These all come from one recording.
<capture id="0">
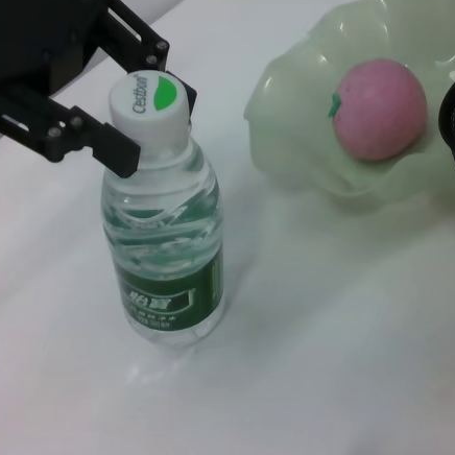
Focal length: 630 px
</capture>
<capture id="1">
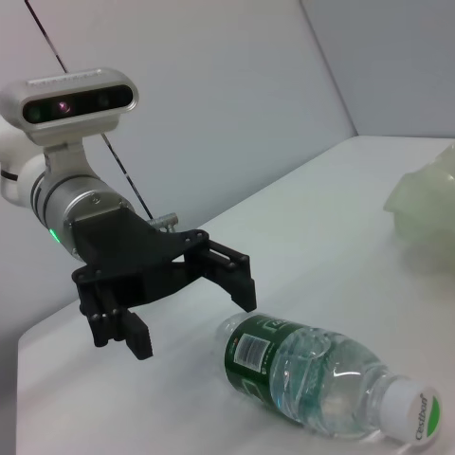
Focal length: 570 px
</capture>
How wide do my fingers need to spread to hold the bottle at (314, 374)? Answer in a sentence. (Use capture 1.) The real-world width of the bottle at (314, 374) is close to 2.4 inches.
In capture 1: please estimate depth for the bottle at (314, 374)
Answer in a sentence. The estimated depth of the bottle at (314, 374) from the camera is 13.5 inches.
